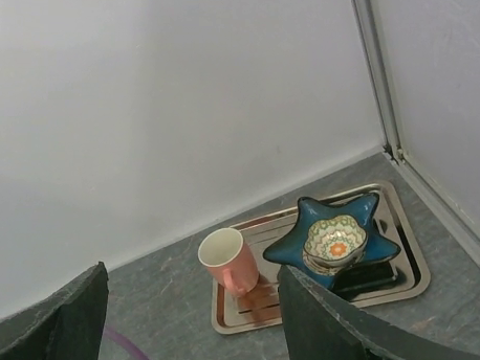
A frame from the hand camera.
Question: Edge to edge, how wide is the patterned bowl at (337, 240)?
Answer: 4 inches

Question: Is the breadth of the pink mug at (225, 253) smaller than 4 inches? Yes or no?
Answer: Yes.

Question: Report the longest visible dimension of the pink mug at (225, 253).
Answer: Estimated 5 inches.

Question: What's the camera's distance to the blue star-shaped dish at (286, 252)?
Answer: About 28 inches from the camera.

